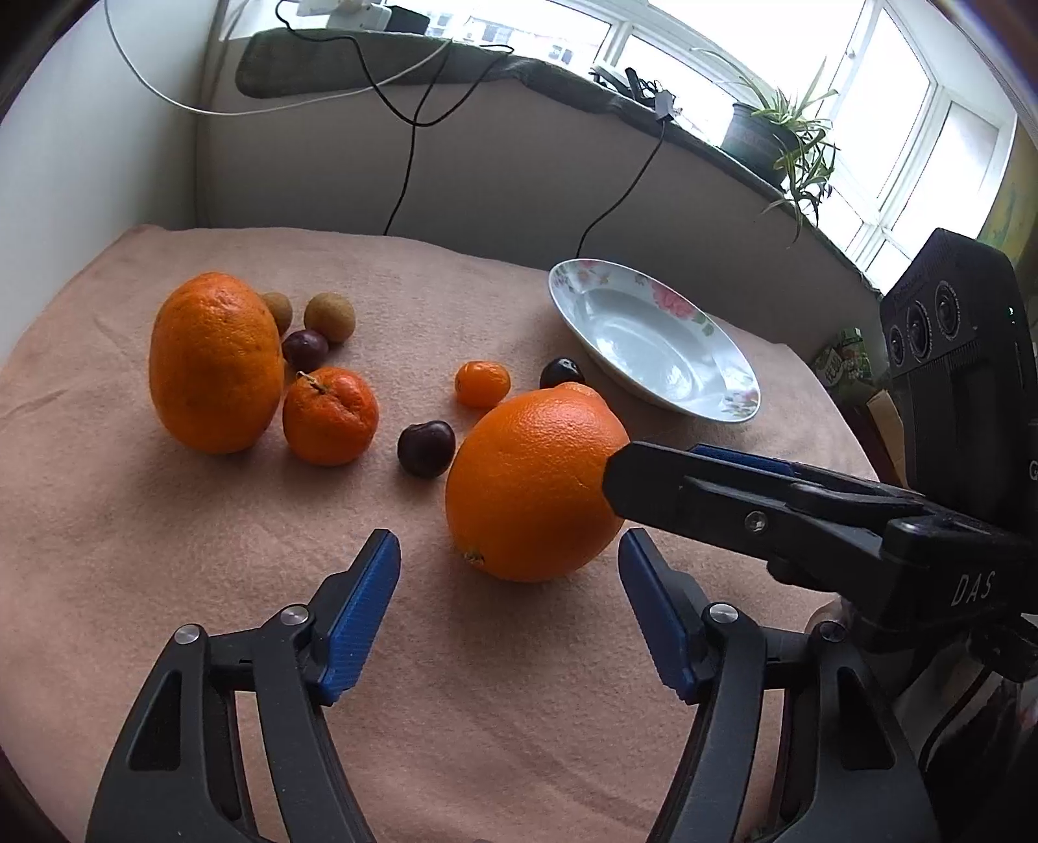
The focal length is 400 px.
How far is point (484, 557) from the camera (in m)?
0.121
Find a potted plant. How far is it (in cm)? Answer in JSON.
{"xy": [772, 140], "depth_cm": 38.8}
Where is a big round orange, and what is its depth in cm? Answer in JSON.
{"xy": [536, 487], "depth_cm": 11.4}
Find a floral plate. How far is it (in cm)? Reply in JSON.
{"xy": [688, 390], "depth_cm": 27.2}
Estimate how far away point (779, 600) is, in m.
0.174
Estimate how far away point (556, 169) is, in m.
0.383
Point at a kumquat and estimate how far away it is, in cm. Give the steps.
Position in the image: (482, 384)
Edge pixels: (453, 387), (511, 387)
Size in the image = 511 − 453 = 58 px
Physical size ≈ 2.9 cm
Depth = focal length × physical size / size in the image = 400 × 2.9 / 58 = 20.0 cm
